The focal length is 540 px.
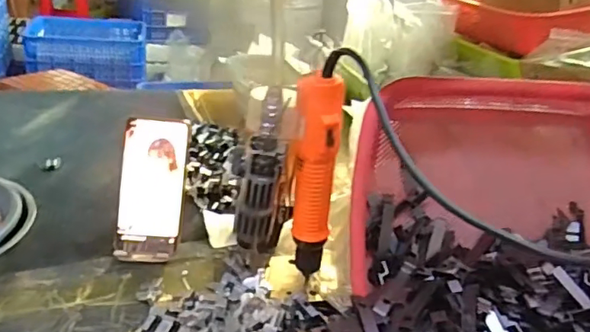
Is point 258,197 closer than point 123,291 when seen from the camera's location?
Yes

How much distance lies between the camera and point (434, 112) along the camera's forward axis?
0.662m

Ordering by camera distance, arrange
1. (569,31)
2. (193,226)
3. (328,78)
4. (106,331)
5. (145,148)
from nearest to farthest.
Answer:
1. (328,78)
2. (106,331)
3. (145,148)
4. (193,226)
5. (569,31)

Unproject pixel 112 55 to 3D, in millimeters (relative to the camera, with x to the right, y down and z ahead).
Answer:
(-847, -514, 2498)

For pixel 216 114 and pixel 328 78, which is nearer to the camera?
pixel 328 78

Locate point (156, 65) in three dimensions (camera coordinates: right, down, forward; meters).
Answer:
(-0.723, -0.524, 2.813)

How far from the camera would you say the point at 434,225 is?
2.165 feet

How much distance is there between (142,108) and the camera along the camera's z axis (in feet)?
3.525

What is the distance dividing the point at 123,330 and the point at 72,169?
1.226ft

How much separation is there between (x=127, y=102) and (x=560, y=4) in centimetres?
87.2

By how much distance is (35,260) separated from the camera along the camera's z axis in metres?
0.656

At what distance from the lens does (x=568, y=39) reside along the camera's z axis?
3.327ft

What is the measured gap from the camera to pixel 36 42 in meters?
2.397

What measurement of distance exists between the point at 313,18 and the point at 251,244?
7.414 feet

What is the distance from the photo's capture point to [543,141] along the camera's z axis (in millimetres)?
696

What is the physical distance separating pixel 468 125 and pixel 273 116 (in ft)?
0.991

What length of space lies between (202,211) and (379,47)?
0.638 metres

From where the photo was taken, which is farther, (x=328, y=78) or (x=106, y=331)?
(x=106, y=331)

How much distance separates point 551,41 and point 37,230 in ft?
3.067

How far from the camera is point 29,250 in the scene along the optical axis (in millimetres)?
664

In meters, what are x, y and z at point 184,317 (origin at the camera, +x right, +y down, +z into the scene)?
(-0.114, 0.155, 0.552)

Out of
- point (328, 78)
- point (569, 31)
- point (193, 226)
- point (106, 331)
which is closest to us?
point (328, 78)

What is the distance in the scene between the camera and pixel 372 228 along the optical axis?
64.5cm
